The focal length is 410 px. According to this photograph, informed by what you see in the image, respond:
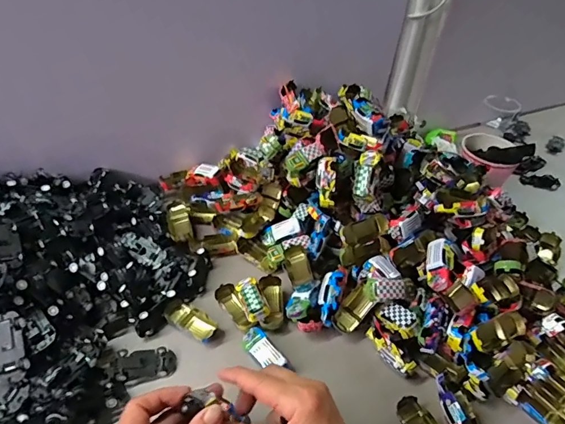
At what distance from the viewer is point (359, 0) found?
2.004 ft

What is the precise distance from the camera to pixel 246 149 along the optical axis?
23.95 inches

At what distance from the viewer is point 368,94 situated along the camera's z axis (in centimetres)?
55.7

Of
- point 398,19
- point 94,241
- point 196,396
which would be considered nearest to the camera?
point 196,396

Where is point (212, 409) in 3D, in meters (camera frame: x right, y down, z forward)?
(-0.052, 0.149, 0.303)

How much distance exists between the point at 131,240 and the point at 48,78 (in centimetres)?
33.9

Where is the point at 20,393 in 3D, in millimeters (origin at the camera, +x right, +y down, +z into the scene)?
(-235, 164, 370)

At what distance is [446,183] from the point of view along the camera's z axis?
504mm

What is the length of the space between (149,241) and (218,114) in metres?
0.278

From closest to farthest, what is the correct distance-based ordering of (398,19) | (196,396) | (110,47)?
(196,396), (398,19), (110,47)

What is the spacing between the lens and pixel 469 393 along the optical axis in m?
0.398

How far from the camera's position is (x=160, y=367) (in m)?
0.416

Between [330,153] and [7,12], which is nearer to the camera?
[330,153]

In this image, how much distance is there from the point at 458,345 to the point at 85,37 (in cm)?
68.6

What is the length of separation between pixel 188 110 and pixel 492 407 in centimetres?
60.2

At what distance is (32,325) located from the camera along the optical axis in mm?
392

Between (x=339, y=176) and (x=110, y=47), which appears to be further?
(x=110, y=47)

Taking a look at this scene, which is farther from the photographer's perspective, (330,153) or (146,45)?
(146,45)

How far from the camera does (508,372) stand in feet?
1.319

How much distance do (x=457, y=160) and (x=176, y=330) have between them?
0.415m

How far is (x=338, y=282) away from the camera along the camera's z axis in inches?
18.18

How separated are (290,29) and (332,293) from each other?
0.429 meters

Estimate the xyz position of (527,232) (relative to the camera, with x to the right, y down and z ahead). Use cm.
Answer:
(35.5, 3.0, 57.6)
